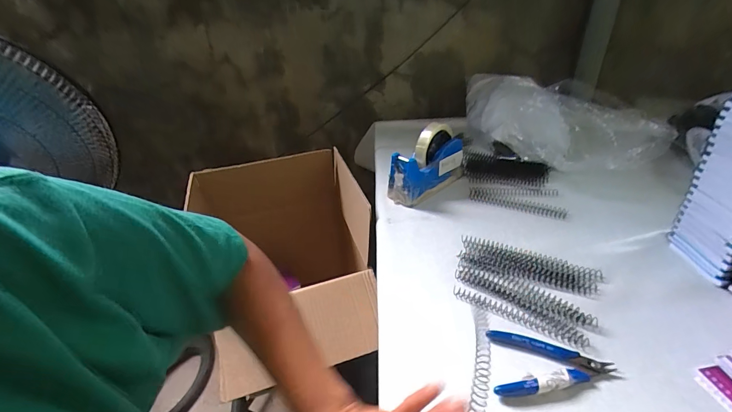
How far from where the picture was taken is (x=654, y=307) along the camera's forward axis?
40.5 centimetres

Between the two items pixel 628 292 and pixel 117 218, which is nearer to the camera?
pixel 117 218

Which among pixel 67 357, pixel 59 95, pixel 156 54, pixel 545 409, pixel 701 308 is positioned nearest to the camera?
pixel 67 357

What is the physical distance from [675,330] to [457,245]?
0.256 metres

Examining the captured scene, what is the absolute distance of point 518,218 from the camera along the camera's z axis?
1.851ft

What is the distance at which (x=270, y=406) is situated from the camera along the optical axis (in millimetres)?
1153

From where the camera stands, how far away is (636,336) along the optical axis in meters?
0.375

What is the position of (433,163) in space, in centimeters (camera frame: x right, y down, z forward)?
(12.2, -7.7, 61.3)

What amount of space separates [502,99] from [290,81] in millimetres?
632

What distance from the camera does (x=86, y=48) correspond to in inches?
37.73

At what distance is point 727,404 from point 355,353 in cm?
45.4

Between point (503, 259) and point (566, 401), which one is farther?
point (503, 259)

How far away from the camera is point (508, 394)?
32.5 cm

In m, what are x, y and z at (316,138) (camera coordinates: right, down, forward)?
(-0.165, -0.224, 1.129)

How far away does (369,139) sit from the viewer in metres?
1.002

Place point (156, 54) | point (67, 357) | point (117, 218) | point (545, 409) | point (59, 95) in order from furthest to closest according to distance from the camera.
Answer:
point (156, 54), point (59, 95), point (545, 409), point (117, 218), point (67, 357)

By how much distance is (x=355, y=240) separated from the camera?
71.5 cm

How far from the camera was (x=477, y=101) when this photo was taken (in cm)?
79.9

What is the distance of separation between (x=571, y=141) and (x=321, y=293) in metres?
0.574

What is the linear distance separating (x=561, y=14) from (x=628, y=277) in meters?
0.824

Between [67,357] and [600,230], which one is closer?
[67,357]

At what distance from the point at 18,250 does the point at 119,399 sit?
8.6cm

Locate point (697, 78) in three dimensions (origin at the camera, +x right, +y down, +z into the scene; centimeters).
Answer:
(101.5, -39.0, 104.0)
